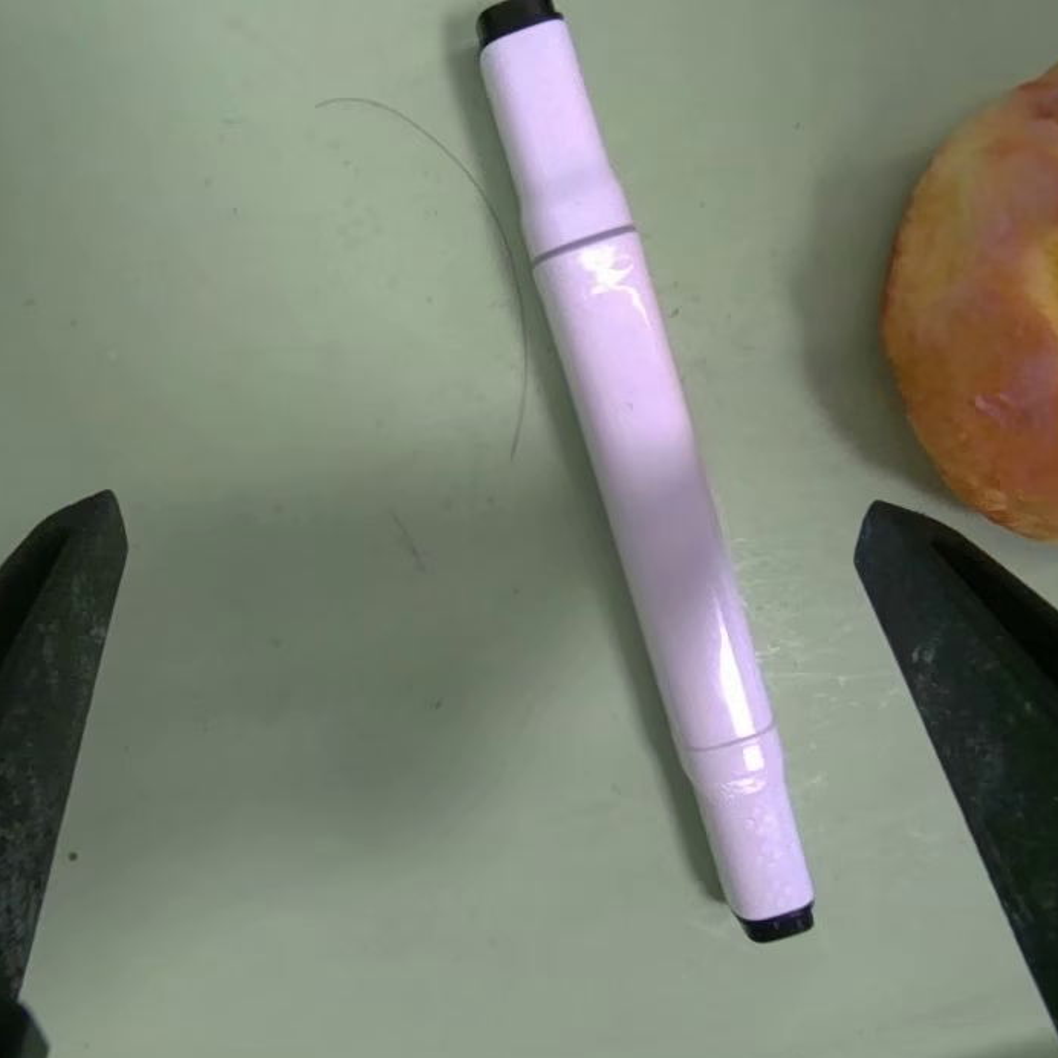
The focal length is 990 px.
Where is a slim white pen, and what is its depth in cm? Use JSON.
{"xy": [641, 459], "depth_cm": 15.2}
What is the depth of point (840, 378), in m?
0.164
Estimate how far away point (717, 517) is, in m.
0.156
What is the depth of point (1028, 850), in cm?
8.9
